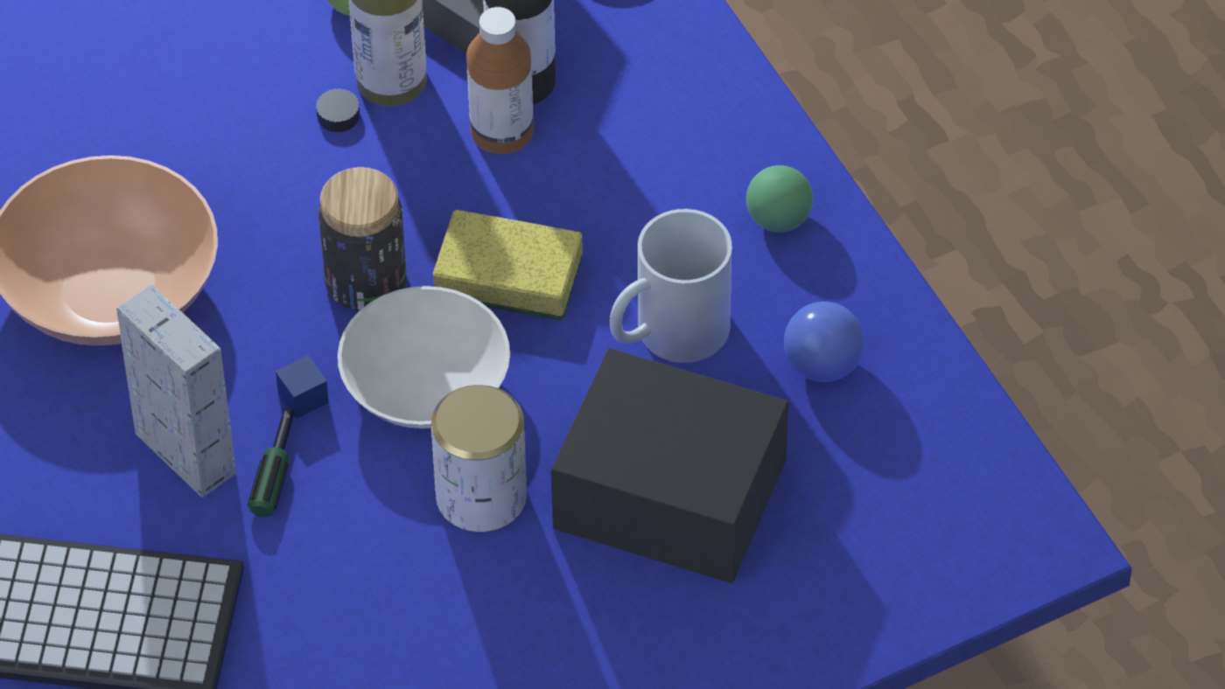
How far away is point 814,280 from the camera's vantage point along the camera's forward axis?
394.1 centimetres

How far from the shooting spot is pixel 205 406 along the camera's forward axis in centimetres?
372.4

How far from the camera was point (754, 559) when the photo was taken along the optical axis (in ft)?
12.371

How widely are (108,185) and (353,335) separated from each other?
0.267 meters

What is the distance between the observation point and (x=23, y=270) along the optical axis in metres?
3.927

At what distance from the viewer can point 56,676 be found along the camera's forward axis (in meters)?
3.693

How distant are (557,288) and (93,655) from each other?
1.670 ft

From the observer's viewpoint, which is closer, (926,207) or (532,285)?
(532,285)

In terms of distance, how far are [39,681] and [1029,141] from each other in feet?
5.852

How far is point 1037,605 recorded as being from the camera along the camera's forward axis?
3.742m

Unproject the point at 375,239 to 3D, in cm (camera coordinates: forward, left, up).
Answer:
(384.5, 19.5, 8.7)

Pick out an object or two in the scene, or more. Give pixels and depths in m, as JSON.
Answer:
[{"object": "screwdriver", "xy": [271, 471], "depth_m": 3.798}, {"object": "box", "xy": [669, 465], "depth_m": 3.723}]

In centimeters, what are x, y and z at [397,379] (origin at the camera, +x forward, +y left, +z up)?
(387.7, 17.9, -2.9)

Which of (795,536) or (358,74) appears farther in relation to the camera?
(358,74)

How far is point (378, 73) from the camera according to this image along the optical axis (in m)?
4.024

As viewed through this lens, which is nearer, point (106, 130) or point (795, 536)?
point (795, 536)

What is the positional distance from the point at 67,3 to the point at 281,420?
1.681 ft

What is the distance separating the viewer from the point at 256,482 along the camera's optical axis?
149.38 inches
